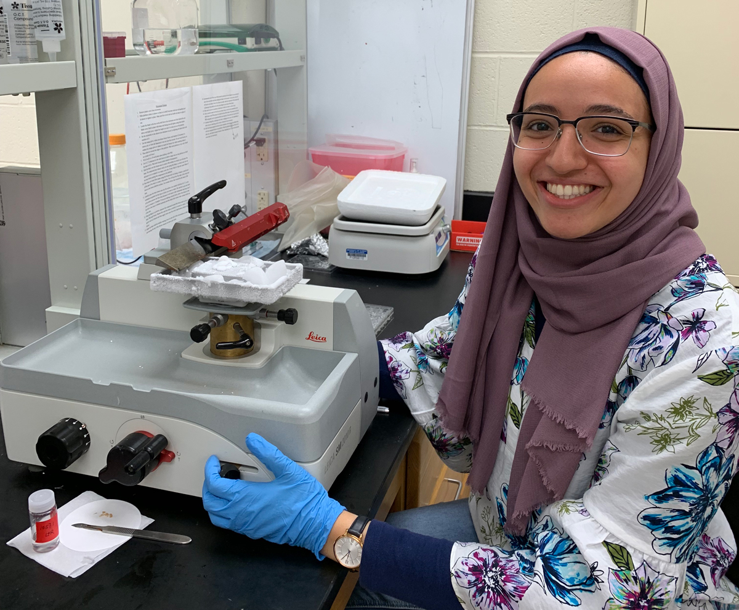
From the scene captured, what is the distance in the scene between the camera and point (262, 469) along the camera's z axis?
95 centimetres

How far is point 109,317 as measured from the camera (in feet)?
3.93

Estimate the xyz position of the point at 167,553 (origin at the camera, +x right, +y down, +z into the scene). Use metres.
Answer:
(-0.27, 0.33, 0.90)

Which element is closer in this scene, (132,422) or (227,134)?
(132,422)

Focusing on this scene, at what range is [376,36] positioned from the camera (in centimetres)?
239

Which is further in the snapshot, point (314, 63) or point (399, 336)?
point (314, 63)

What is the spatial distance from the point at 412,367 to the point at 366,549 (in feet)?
1.53

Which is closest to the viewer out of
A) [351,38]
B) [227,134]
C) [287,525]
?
[287,525]

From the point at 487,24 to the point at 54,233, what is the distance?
1699mm

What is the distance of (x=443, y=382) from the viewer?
1268 millimetres

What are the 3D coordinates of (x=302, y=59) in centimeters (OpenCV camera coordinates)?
(-24, -88, 239)

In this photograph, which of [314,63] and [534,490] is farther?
[314,63]

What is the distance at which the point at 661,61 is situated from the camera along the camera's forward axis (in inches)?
38.4

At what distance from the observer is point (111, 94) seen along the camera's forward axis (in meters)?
1.41

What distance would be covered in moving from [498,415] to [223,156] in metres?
1.19

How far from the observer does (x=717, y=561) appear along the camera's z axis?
988 millimetres

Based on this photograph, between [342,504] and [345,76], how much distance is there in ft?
6.02

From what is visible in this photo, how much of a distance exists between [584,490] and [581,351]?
21 centimetres

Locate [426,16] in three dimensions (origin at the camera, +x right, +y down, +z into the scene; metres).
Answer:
(0.20, -1.00, 2.32)

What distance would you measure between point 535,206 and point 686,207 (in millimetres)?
226

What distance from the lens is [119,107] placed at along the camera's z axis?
55.6 inches

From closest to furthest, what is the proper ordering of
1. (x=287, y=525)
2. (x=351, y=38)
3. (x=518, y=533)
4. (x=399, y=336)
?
(x=287, y=525)
(x=518, y=533)
(x=399, y=336)
(x=351, y=38)

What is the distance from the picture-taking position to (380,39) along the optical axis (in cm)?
239
